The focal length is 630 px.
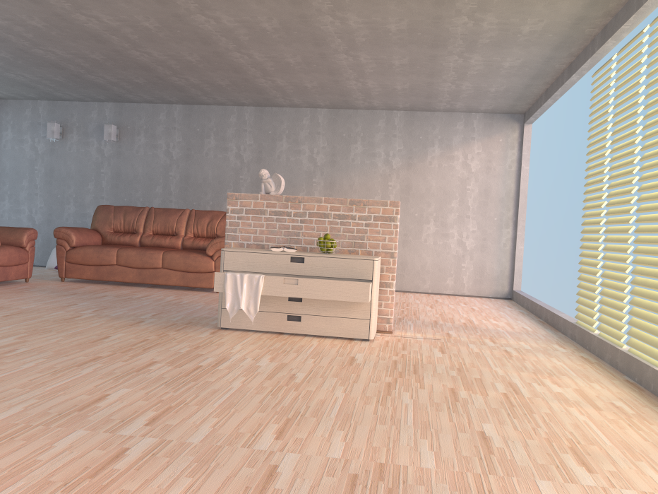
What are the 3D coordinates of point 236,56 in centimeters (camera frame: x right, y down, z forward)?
(-92, -190, 624)

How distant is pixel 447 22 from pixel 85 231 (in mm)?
5087

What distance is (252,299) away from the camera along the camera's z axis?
14.6 feet

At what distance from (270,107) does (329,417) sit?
6.75m

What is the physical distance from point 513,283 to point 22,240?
6.06 metres

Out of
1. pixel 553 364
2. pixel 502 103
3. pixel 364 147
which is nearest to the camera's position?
pixel 553 364

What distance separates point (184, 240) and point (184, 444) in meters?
5.79

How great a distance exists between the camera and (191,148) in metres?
8.96

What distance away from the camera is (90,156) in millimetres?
9171

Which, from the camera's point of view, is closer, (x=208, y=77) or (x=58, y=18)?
(x=58, y=18)

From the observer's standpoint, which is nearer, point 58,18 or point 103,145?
point 58,18

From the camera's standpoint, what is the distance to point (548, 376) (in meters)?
3.75

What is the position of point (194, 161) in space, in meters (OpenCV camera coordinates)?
(-1.93, -1.22, 8.96)

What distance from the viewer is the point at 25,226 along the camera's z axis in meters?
9.33

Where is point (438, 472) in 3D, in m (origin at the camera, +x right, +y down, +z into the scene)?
(0.37, 0.76, 2.12)

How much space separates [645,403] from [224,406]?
7.06 feet

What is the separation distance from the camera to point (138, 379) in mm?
3114

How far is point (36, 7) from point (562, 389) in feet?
15.9

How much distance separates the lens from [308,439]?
2.37 metres

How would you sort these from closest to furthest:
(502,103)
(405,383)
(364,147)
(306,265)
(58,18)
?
(405,383), (306,265), (58,18), (502,103), (364,147)

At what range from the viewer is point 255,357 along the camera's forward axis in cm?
378

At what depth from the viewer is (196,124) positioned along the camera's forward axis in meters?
8.95

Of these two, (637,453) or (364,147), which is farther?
(364,147)
